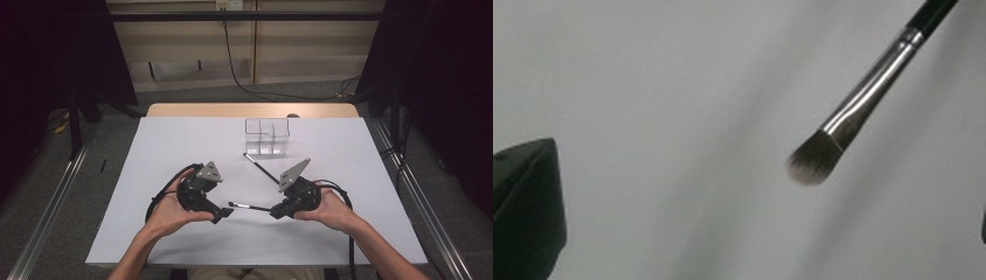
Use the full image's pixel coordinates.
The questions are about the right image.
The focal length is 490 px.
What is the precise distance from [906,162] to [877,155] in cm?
1.1

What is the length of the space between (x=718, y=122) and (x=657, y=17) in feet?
0.18

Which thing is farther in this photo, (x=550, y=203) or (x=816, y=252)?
(x=816, y=252)

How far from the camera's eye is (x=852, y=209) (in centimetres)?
18.1

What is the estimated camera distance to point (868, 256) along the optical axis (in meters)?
0.17

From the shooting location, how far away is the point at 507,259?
7.4 centimetres

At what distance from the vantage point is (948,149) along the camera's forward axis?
0.625 feet

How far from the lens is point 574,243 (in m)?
0.17

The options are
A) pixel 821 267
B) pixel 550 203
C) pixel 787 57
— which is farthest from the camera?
pixel 787 57

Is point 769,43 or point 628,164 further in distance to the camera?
point 769,43

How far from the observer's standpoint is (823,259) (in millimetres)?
174

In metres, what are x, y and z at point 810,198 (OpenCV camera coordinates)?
(0.026, 0.021, 0.181)

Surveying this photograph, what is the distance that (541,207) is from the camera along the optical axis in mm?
85

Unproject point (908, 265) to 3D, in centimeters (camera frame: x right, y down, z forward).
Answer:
(6.0, 4.4, 17.5)

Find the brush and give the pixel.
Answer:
(879, 77)

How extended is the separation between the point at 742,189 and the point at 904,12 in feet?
0.35

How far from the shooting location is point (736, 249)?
17.4 cm

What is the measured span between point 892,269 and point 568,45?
0.504ft
